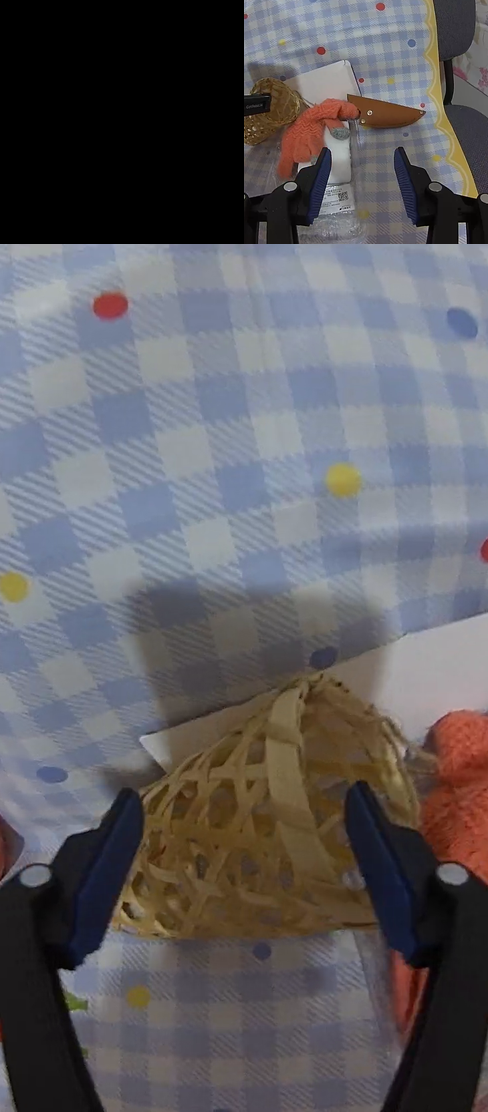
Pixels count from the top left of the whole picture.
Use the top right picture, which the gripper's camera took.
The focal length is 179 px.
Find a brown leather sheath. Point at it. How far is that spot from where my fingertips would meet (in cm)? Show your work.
Where the fingertips would meet: at (363, 157), depth ≈ 12.9 cm
Brown leather sheath: at (389, 116), depth ≈ 31.4 cm
Ahead = object depth − fingertip depth = 31.4 − 12.9 = 18.5 cm
Right of the fingertips ≈ 4.7 cm
Down from the fingertips ≈ -2.3 cm
Straight-line distance = √(ahead² + right² + down²) = √(18.5² + 4.7² + (-2.3)²) = 19.2 cm
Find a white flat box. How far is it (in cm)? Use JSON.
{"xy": [325, 83], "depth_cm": 31.9}
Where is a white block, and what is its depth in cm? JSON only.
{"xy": [339, 159], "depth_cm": 23.8}
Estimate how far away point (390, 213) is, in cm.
19.3
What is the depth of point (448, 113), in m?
0.316
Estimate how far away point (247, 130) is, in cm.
28.5
